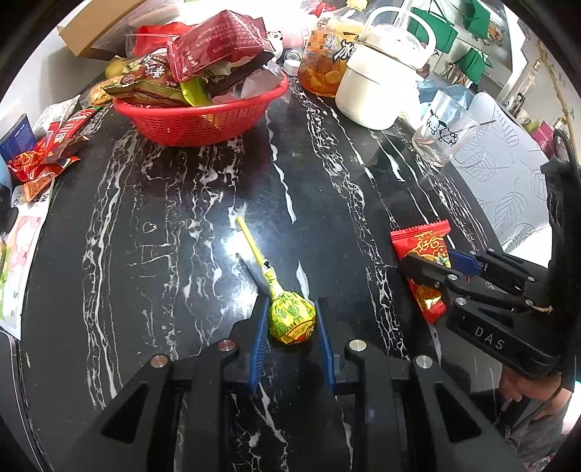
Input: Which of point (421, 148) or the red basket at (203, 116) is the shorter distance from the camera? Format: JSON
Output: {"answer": "red basket at (203, 116)"}
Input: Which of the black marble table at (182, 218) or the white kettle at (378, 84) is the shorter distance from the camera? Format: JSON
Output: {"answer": "black marble table"}
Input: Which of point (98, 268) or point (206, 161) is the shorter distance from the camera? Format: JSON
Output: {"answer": "point (98, 268)"}
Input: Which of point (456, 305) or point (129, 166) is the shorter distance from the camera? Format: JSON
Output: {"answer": "point (456, 305)"}
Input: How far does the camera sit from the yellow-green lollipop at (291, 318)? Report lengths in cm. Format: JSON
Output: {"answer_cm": 10.6}
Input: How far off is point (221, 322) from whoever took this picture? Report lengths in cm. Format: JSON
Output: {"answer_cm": 12.0}
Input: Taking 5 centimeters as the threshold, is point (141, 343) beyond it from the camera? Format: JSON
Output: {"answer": true}
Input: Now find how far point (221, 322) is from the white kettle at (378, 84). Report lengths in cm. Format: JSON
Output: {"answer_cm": 30.1}
